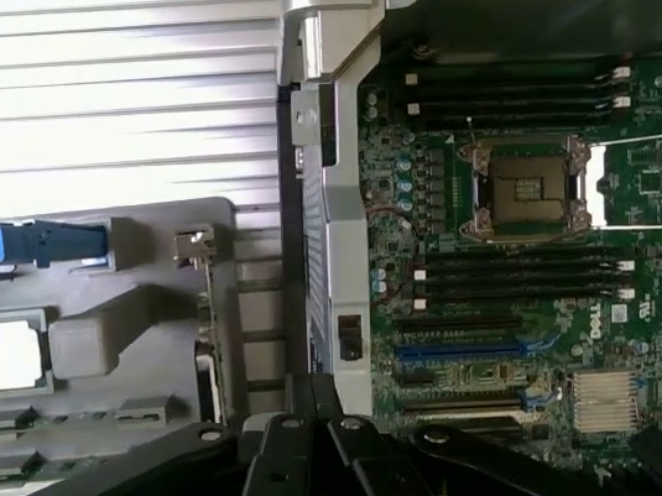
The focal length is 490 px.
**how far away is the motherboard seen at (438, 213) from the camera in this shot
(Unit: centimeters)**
Approximately 35.2cm

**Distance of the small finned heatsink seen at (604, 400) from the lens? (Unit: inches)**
Approximately 14.1in

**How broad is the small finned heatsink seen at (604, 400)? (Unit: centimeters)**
Approximately 4.6cm

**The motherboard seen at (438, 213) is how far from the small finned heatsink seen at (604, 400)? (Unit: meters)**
Approximately 0.188m

